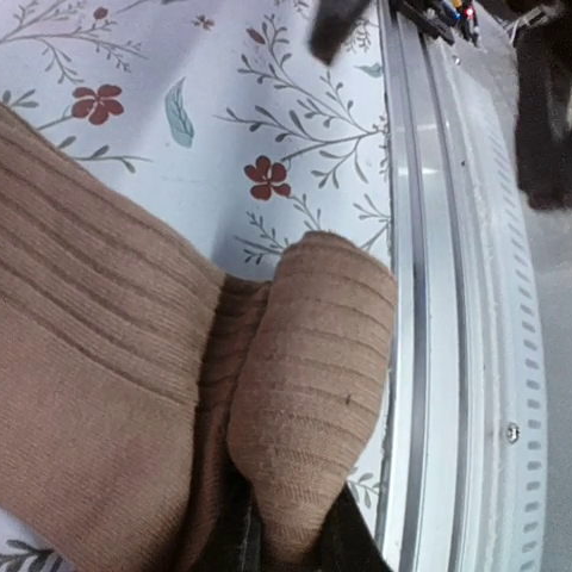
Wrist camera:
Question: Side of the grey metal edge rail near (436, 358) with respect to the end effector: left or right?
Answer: right

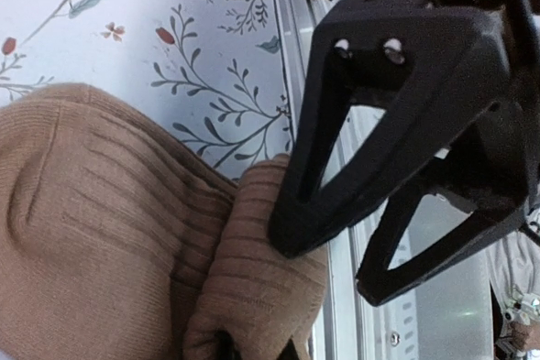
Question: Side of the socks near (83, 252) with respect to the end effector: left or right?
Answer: left

